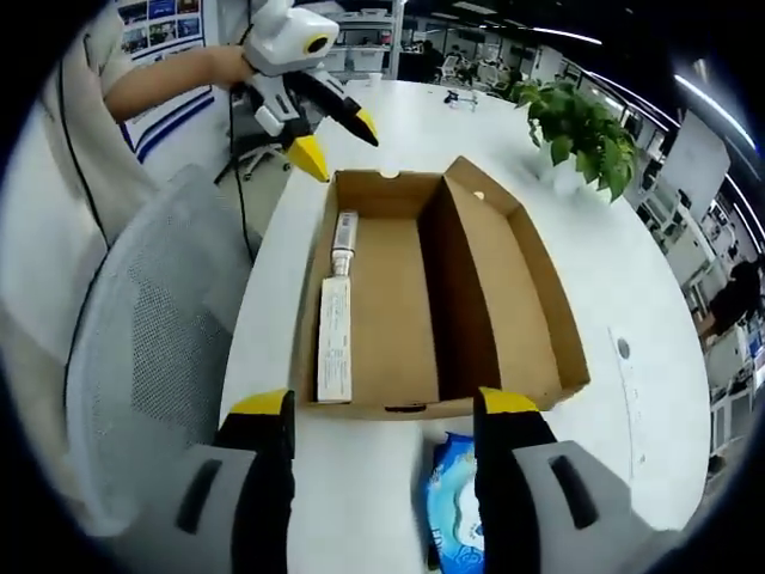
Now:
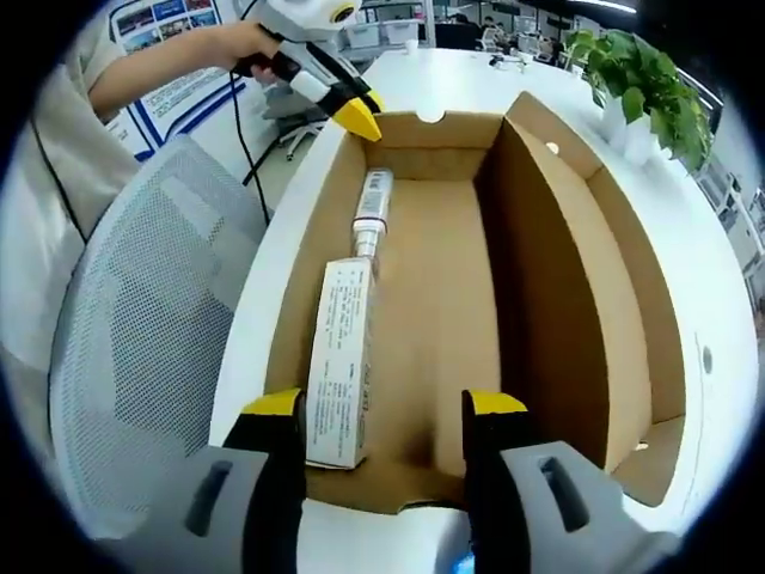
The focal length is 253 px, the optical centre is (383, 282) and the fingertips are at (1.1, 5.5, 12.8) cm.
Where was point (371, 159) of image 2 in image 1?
[342, 202]
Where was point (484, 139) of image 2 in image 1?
[426, 190]
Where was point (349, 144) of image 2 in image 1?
[330, 191]
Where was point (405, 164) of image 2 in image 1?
[367, 205]
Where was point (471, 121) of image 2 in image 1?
[418, 178]
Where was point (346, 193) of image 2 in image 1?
[329, 231]
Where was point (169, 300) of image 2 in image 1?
[179, 307]
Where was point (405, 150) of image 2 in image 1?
[368, 195]
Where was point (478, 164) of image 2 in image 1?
[421, 207]
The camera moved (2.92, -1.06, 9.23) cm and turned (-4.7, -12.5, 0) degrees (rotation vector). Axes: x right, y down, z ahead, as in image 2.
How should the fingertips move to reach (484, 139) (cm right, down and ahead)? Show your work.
In image 1: (426, 190)
Lens distortion: too large to triangulate
Depth by eye ≈ 21.5 cm
Right of the camera ≈ 10.5 cm
Down from the camera ≈ -14.8 cm
Offset = (right, down, depth) - fingertips = (10.5, -14.8, 21.5) - (1.1, 5.5, 12.8) = (9.4, -20.3, 8.7) cm
If I closed now, would that point be between the fingertips? no
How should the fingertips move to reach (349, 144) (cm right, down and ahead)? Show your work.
In image 1: (330, 191)
Lens distortion: large, but it mostly cancels out here
Corrected for the turn = (330, 191) rotated by (4.7, 12.5, 0) degrees = (385, 169)
Disparity in x = 385 - 349 = 36 px
Pixels from centre = 385 - 383 = 2 px
Depth = (focal length * move right - pixels from centre * move ahead) / disparity = (253 * 2.92 - 2 * 9.23) / 36 = (738.76 - 18.46) / 36 = 720.3 / 36 = 20.0 cm
Right of the camera ≈ -3.0 cm
Down from the camera ≈ -12.4 cm
Offset = (right, down, depth) - fingertips = (-3.0, -12.4, 20.0) - (1.1, 5.5, 12.8) = (-4.1, -17.9, 7.2) cm
If I closed now, would that point be between the fingertips? no
